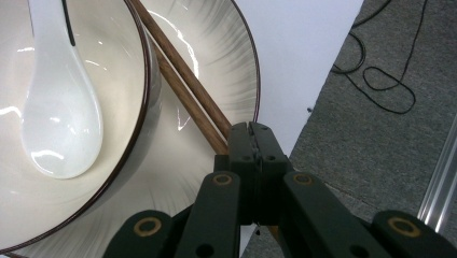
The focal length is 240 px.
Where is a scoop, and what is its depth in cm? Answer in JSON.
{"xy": [61, 120], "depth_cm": 11.9}
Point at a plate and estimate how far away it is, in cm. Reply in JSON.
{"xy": [226, 65], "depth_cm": 14.4}
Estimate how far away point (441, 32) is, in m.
0.92
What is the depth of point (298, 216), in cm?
6.2
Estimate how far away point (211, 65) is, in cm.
14.8
